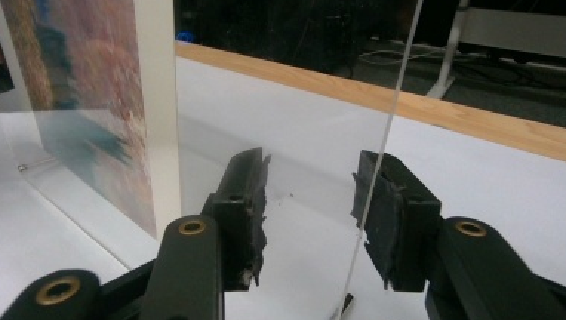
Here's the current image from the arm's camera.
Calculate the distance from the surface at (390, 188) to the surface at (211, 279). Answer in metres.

about 0.052 m

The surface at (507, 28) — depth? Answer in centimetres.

about 135.4 cm

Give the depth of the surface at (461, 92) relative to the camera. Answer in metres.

about 1.602 m

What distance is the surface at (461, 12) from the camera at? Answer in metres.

about 1.392 m

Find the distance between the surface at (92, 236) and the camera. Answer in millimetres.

about 257 mm

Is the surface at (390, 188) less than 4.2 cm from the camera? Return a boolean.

false

